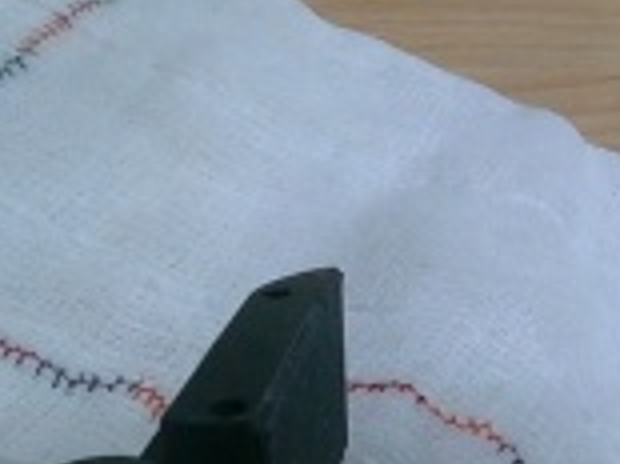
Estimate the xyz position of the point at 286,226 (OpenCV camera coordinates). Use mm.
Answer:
(-4, -1, 180)

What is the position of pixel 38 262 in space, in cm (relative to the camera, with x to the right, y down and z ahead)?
(-4.6, 0.6, 16.1)

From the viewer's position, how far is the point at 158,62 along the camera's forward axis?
0.202m

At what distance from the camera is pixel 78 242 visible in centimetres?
16.6

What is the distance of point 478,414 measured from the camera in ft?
0.494

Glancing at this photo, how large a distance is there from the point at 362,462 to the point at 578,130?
0.132 metres

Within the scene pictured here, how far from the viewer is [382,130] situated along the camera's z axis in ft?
0.668

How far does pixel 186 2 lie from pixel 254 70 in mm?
25

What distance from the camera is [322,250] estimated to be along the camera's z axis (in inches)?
6.96

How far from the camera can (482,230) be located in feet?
0.600

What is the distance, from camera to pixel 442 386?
153mm

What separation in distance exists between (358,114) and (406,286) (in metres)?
0.052

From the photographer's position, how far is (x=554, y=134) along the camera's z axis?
0.687ft

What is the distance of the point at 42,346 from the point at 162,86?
7.0cm

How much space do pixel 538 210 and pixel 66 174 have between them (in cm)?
9.7

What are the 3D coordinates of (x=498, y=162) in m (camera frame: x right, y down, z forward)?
(0.044, -0.016, 0.199)

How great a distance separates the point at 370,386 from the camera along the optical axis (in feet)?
0.495

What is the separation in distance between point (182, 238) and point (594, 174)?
0.323ft
